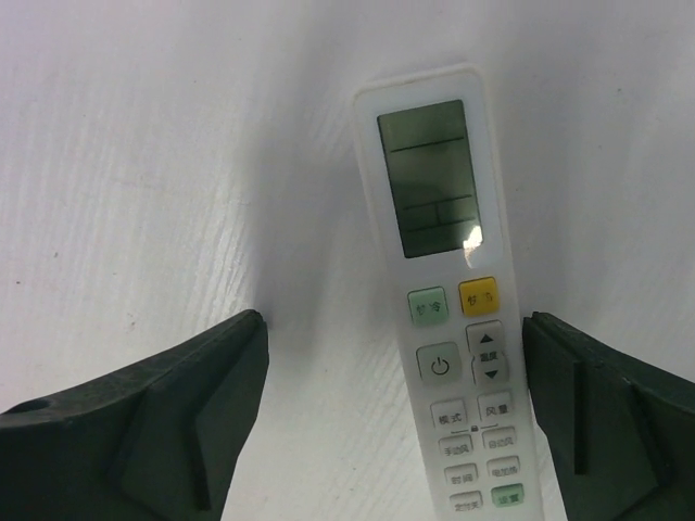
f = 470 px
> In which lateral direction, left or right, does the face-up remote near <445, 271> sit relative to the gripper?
right
